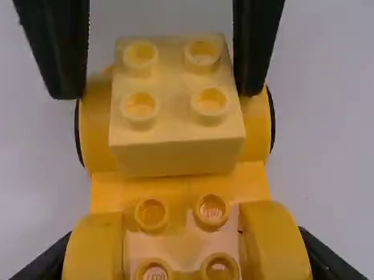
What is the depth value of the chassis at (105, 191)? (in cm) about 9 cm
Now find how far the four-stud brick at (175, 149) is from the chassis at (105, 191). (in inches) about 1 in
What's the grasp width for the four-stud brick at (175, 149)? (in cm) about 3 cm
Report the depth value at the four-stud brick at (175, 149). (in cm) about 8 cm
